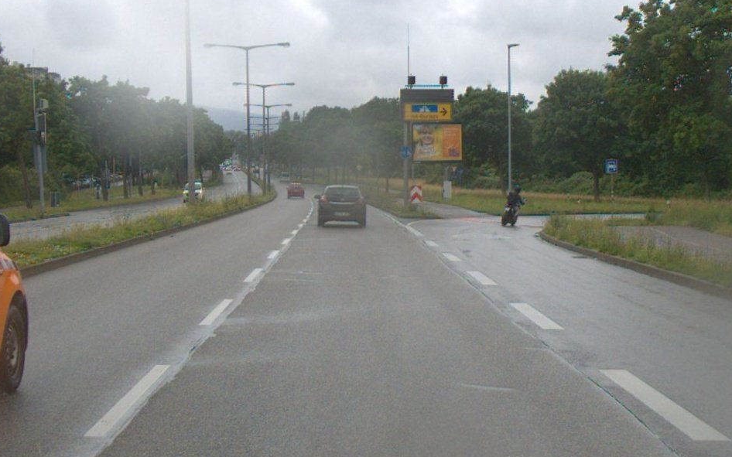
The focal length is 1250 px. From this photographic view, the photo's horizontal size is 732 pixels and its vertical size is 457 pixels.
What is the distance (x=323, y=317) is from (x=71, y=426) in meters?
6.19

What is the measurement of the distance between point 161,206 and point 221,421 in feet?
93.1

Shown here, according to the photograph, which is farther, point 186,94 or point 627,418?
point 186,94

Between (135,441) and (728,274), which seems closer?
(135,441)

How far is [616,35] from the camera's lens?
61876 mm

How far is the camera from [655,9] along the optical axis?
6139 centimetres

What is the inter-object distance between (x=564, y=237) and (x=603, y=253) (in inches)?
231

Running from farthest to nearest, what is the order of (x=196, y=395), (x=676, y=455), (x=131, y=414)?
(x=196, y=395)
(x=131, y=414)
(x=676, y=455)

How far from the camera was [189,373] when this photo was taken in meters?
9.49

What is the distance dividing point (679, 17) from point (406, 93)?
14.1m

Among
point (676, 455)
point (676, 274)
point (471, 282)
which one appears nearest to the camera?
point (676, 455)

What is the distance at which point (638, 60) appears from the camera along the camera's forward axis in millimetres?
61525

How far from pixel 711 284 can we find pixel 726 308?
3.84 meters

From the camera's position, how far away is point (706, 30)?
60.7 m

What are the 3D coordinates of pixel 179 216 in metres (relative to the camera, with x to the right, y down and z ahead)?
(-5.84, -0.39, 39.28)

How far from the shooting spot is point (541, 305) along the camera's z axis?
51.0ft

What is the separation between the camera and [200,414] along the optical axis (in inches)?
316

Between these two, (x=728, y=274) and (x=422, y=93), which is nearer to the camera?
(x=728, y=274)

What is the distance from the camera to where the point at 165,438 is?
7.38 meters

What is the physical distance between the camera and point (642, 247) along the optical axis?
24.7 metres

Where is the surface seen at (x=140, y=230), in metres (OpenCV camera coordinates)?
(-5.49, 0.04, 30.41)

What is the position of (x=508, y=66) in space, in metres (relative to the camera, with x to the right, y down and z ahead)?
(7.75, -8.40, 67.67)

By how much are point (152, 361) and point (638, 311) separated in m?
7.06
